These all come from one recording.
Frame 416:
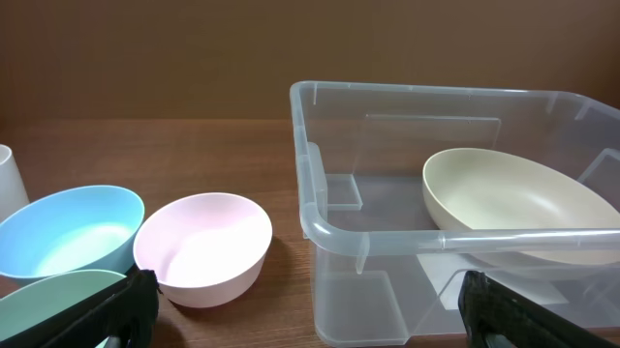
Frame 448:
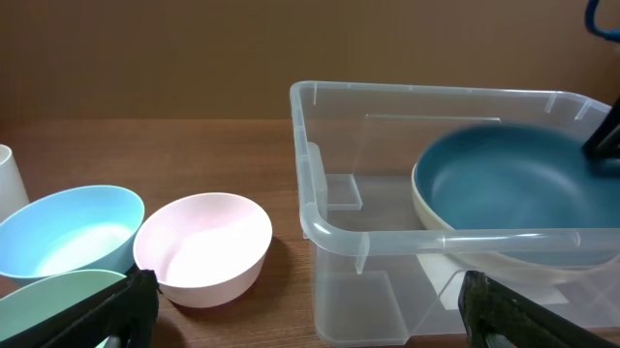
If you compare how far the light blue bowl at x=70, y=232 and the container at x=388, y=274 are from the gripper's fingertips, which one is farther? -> the light blue bowl
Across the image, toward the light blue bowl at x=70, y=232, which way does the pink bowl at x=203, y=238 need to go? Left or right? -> left
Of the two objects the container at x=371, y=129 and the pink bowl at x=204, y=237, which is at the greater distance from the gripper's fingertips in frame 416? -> the container
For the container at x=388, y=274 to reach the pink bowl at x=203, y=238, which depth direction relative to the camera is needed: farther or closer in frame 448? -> farther
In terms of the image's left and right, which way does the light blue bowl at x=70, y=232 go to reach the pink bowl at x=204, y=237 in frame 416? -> right
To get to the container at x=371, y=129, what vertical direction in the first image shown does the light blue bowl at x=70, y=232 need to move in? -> up
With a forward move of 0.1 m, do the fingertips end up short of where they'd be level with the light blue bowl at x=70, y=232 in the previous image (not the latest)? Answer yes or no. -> yes
